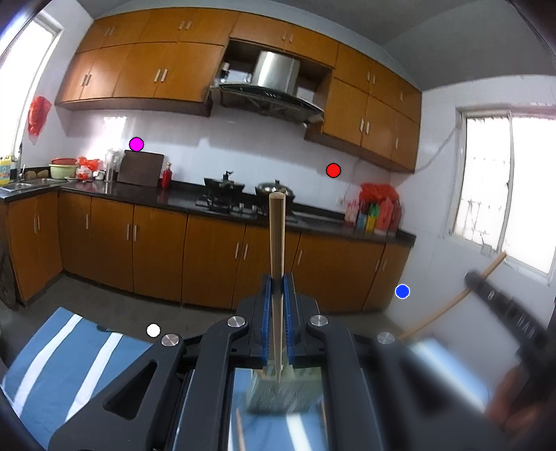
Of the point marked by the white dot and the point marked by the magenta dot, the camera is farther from the point marked by the magenta dot.
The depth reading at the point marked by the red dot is 7 ft.
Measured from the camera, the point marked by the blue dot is 6 ft away.
